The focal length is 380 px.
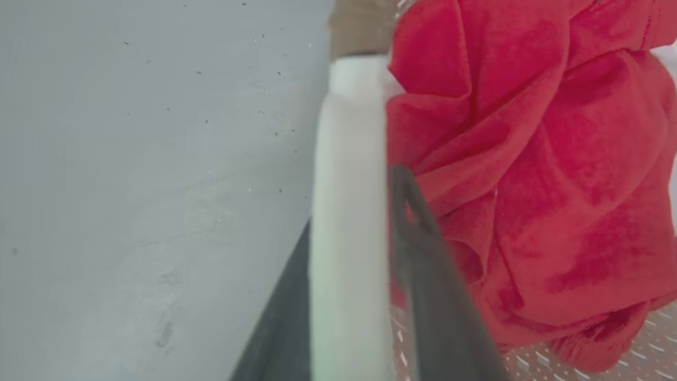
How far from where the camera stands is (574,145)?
16.2 centimetres

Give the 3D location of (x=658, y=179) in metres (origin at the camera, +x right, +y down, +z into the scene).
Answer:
(0.160, -0.005, 0.170)

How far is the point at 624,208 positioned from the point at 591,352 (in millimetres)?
80

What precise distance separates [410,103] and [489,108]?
3.6 centimetres

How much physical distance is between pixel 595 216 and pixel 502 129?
0.065 meters

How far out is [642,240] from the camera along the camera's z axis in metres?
0.169

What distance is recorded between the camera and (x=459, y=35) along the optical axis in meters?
0.162

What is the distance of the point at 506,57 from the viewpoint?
0.518ft

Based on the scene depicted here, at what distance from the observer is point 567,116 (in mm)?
162

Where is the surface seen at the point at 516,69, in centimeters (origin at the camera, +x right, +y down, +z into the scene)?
(8.0, -5.4, 15.8)

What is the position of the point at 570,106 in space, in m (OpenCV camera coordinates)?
(0.109, -0.039, 0.163)

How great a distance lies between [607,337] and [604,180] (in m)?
0.088

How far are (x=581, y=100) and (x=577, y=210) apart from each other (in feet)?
0.170

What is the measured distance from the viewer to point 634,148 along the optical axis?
16.0 cm

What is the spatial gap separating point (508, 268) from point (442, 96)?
8.7 cm

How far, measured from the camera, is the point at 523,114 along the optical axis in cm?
14.9

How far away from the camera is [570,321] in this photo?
17.8cm

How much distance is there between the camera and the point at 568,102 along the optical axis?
0.539ft
